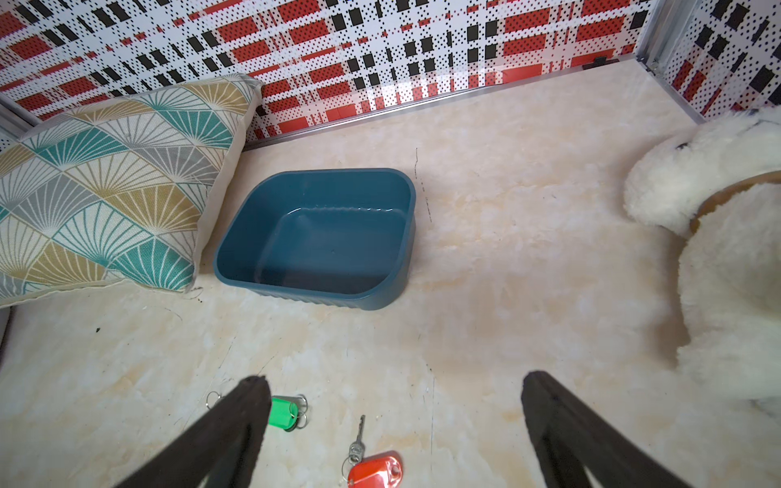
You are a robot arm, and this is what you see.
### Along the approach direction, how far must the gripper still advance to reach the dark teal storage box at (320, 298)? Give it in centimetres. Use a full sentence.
Along the tool axis, the dark teal storage box at (320, 298) sits beyond the tool tip by 15.8 centimetres.

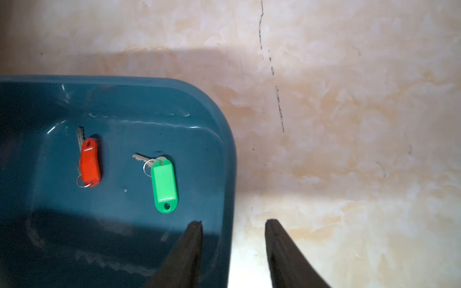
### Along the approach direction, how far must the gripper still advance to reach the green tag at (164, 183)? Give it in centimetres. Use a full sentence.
Along the tool axis, the green tag at (164, 183) sits beyond the tool tip by 5.9 centimetres.

